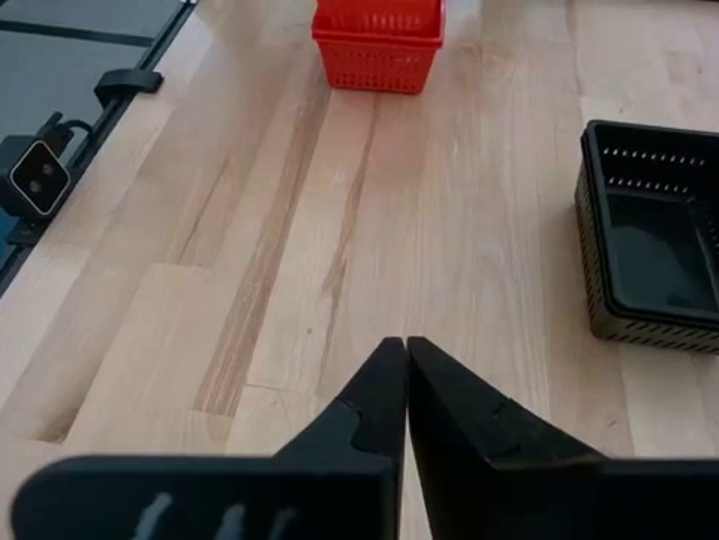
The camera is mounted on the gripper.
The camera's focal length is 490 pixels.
camera-to-surface at (113, 65) distance ... 1710 mm.
camera-to-surface at (304, 234) distance ... 361 mm.
camera-to-surface at (138, 437) distance ... 276 mm.
camera-to-surface at (433, 204) distance ... 379 mm.
camera-to-surface at (113, 219) distance ... 367 mm.
camera-to-surface at (438, 237) distance ... 360 mm.
